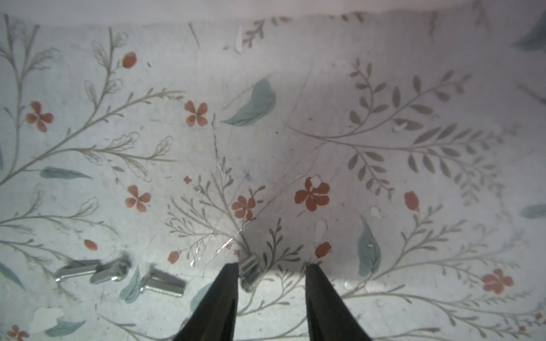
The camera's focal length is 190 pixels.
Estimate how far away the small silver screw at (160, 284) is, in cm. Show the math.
Actual span: about 2.4 cm
Edge pixels: (140, 282), (184, 287)
Span in the image = sqrt((184 - 140)^2 + (287 - 282)^2) = 44 px
Distance = focal length * actual span / span in the image = 190 * 2.4 / 44 = 10.4 cm
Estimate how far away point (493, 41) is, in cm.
8.1
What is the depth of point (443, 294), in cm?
10.4
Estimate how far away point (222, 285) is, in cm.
7.8
